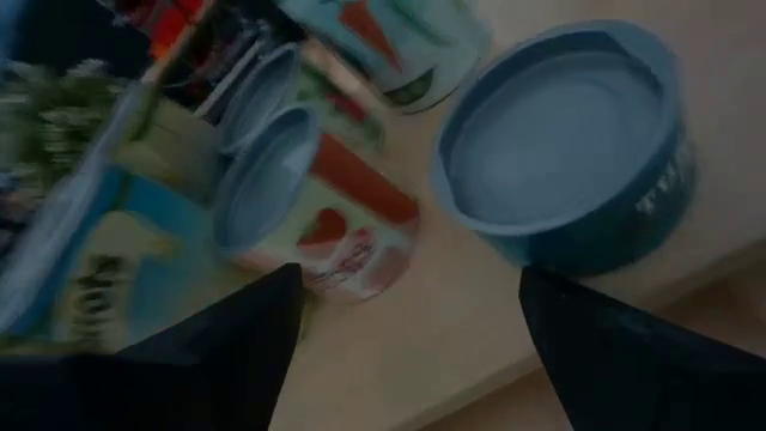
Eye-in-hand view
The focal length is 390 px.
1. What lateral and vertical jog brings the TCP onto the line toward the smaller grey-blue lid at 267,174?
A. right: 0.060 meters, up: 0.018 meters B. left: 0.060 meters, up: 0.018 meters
B
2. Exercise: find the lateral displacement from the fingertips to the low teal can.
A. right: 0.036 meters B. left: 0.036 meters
A
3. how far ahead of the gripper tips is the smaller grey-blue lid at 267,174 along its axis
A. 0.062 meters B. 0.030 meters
A
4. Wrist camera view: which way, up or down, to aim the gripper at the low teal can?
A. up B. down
A
